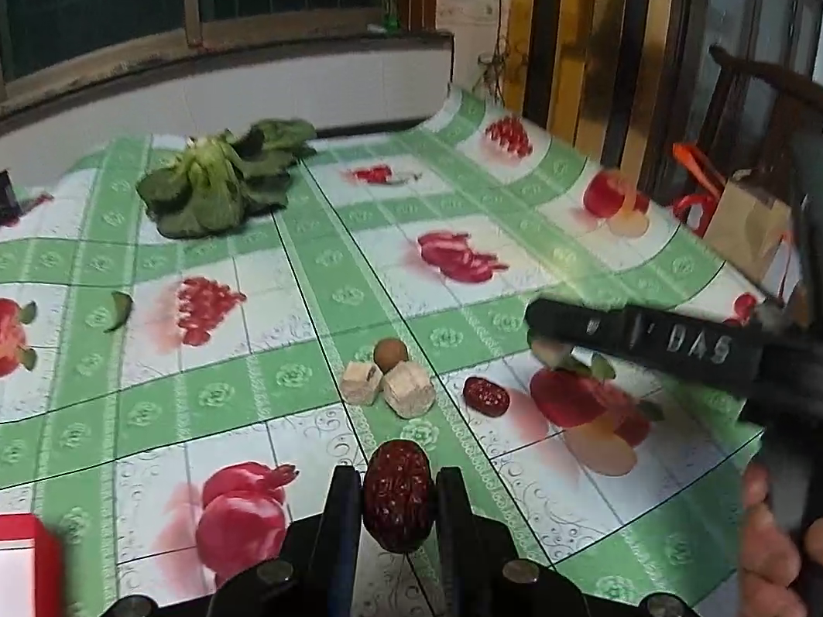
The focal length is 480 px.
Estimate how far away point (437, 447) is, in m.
0.247
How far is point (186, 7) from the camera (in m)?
0.916
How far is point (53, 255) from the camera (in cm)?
33.6
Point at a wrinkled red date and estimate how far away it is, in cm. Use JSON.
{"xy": [396, 481], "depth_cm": 11.5}
